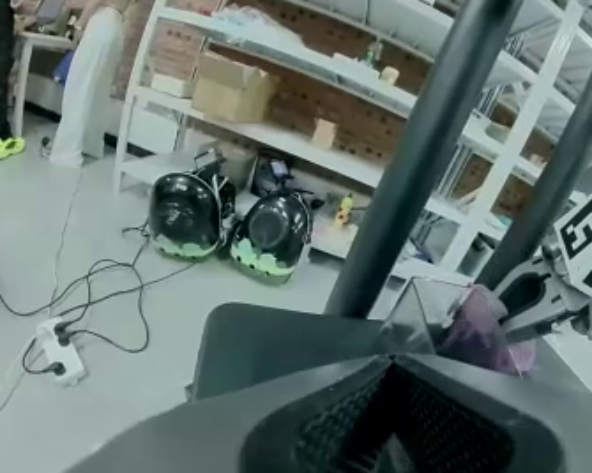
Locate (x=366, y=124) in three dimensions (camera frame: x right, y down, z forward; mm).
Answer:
(449, -773, 1704)

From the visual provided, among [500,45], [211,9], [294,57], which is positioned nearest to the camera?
[500,45]

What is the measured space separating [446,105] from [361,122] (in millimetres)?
1694

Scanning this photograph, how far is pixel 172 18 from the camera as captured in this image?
1116mm

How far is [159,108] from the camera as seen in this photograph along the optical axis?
195.0 cm

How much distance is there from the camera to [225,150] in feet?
4.738

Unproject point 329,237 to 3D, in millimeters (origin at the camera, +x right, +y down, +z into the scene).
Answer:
(180, 5, 1475)

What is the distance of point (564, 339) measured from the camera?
137.7cm

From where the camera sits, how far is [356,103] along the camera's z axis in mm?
1657

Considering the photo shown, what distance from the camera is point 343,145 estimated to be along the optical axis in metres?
1.801

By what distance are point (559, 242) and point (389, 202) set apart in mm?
190

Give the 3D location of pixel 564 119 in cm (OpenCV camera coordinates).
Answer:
(154.3, -73.7, 98.9)

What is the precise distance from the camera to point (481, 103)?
1402 millimetres

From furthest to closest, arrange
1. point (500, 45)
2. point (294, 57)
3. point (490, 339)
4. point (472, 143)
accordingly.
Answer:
1. point (472, 143)
2. point (294, 57)
3. point (490, 339)
4. point (500, 45)

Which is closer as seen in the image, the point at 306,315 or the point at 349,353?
the point at 349,353

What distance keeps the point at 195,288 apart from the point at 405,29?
1.660m

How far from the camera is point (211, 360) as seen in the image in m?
0.188

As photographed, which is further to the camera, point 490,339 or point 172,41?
point 172,41

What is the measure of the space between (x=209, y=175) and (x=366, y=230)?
111.3 cm

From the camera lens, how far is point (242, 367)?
188 millimetres

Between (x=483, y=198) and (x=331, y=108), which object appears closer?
(x=483, y=198)

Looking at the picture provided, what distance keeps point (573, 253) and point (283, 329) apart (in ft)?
0.911

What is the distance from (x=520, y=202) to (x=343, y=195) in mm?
1433
